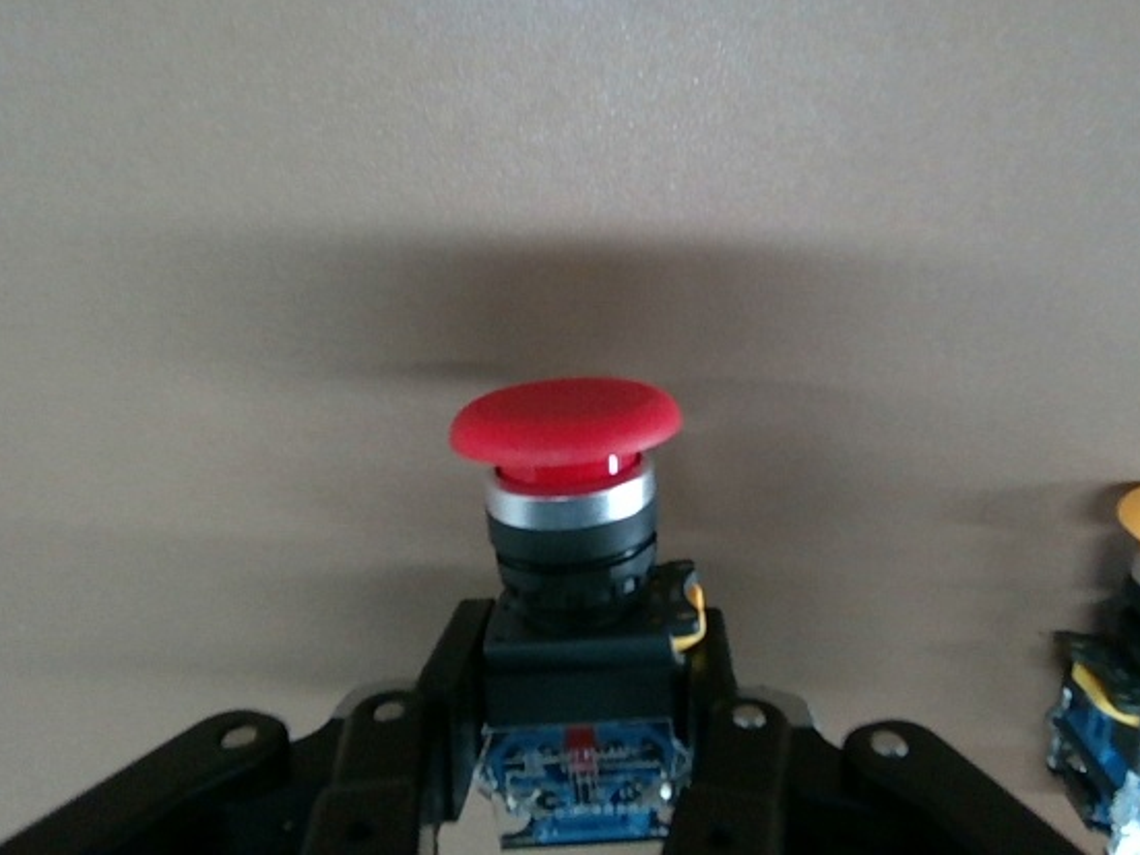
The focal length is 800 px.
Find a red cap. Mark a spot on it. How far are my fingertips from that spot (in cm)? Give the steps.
Where the fingertips would meet: pixel (594, 653), depth ≈ 16.4 cm
Red cap: pixel (556, 436), depth ≈ 12.7 cm
Forward = object depth - fingertip depth = 12.7 - 16.4 = -3.7 cm
Right of the fingertips ≈ -0.4 cm
Down from the fingertips ≈ -4.8 cm
Straight-line distance = √(forward² + right² + down²) = √((-3.7)² + (-0.4)² + (-4.8)²) = 6.1 cm
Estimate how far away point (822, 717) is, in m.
0.195
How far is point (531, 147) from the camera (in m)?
0.164
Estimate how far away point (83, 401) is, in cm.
17.4
